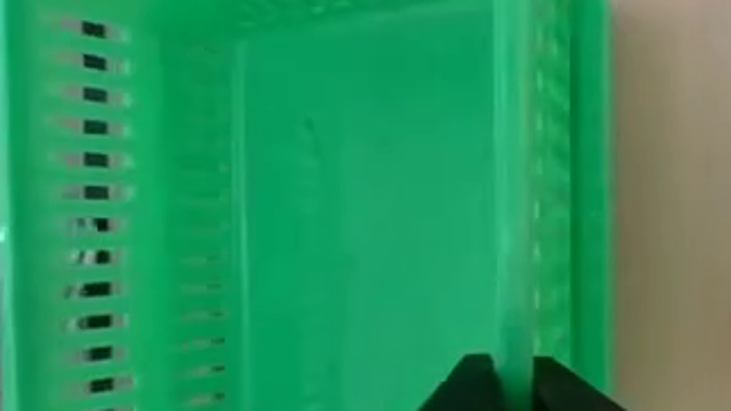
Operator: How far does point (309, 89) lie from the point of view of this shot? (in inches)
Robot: 8.1 inches
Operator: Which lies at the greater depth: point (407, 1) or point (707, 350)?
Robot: point (407, 1)
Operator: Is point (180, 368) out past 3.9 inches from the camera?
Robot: yes
